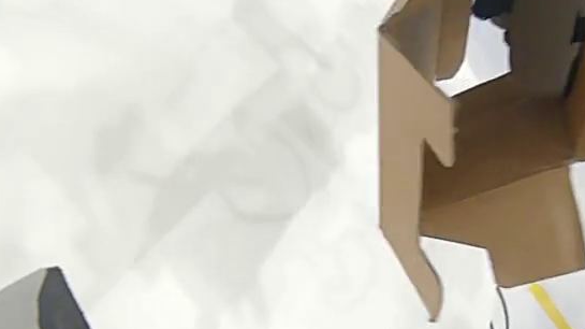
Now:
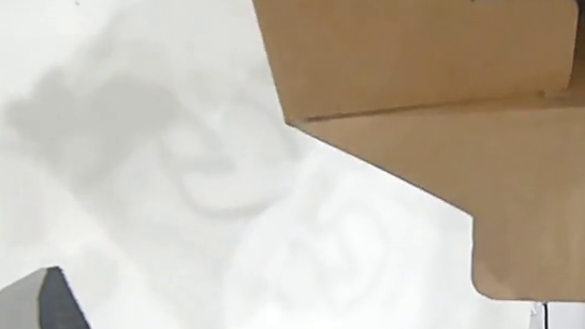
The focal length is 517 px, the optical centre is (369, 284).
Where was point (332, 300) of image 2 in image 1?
out of view
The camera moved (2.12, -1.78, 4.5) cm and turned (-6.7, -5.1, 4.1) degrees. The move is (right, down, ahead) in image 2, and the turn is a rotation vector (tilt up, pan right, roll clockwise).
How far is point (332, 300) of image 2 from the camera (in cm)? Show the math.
Match in image 1: out of view, so can't triangulate
Estimated depth ≈ 30.9 cm
